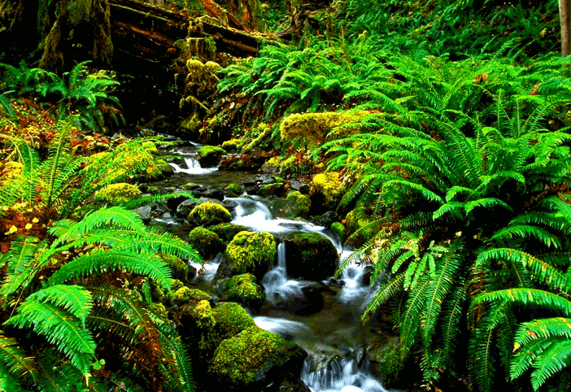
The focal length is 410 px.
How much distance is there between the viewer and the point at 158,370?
2.38 metres

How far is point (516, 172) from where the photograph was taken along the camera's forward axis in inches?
118

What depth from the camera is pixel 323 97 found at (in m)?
7.74

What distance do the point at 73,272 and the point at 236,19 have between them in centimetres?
1290

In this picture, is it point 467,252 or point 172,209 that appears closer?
point 467,252

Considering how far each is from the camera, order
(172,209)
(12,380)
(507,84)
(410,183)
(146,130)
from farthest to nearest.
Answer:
1. (146,130)
2. (172,209)
3. (507,84)
4. (410,183)
5. (12,380)

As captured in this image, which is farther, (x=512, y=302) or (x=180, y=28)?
(x=180, y=28)

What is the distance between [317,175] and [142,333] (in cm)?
432

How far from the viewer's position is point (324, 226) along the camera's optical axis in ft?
18.1

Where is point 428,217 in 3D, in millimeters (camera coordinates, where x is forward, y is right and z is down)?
(3453, 1218, 184)

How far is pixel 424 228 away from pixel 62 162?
2955mm

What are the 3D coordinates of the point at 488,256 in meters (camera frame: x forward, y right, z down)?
(2.78, 1.40, 0.42)

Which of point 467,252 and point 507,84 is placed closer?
point 467,252

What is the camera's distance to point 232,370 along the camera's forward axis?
3289mm

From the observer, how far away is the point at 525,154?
3.22 meters

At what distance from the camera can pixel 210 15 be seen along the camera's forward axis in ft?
43.5

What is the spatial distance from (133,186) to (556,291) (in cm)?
522

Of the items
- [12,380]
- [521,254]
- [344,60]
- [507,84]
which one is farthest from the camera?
[344,60]

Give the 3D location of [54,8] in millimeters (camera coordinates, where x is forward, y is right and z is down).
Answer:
(9255, -5161, -4200)

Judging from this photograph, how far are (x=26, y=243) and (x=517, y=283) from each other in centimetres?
323

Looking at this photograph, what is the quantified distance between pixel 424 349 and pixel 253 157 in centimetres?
572

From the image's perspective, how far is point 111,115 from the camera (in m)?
9.37

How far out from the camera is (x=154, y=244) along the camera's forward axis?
244cm
